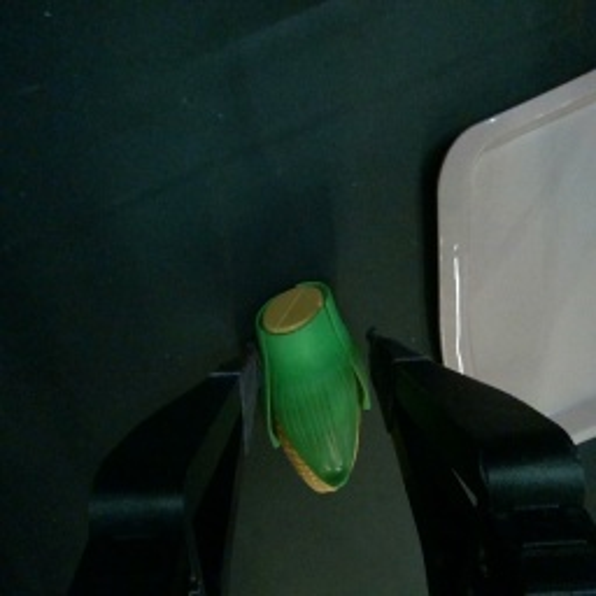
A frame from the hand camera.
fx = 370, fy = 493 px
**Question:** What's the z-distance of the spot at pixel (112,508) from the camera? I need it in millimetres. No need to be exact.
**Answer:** Estimated at 69 mm.

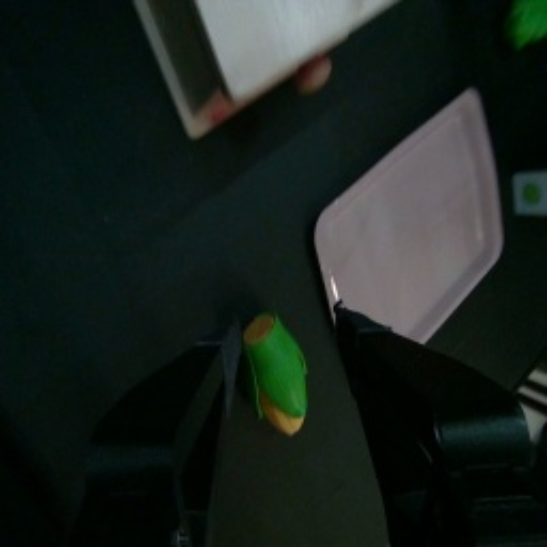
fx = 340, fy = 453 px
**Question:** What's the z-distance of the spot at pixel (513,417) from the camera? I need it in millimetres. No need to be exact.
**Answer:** Estimated at 73 mm.

